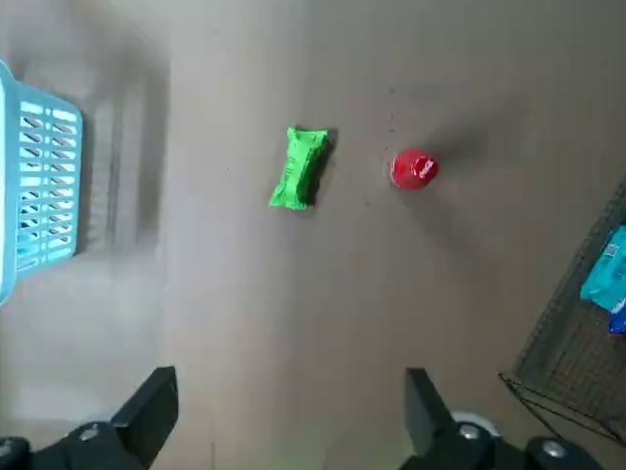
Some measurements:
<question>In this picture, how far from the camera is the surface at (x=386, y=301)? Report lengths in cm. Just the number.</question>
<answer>61</answer>
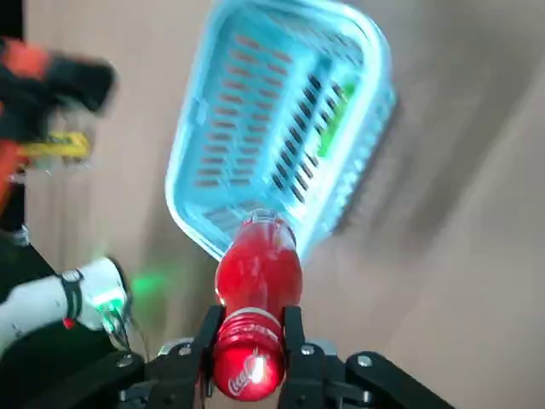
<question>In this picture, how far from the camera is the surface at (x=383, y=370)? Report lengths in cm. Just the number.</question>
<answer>10</answer>
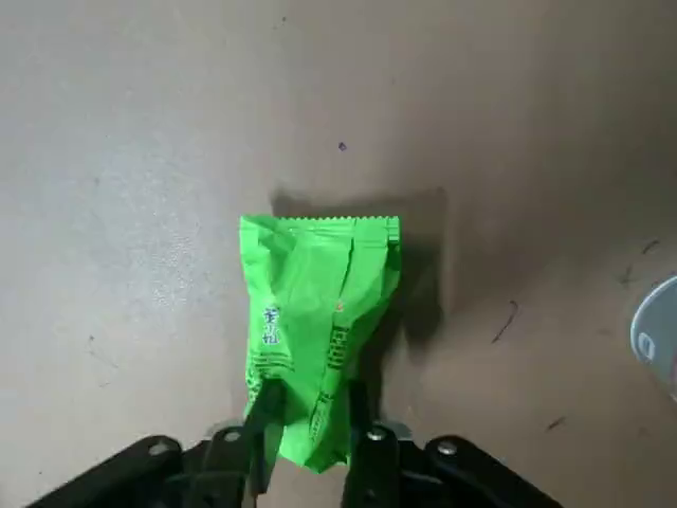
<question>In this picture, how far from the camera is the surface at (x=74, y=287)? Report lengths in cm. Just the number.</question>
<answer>19</answer>
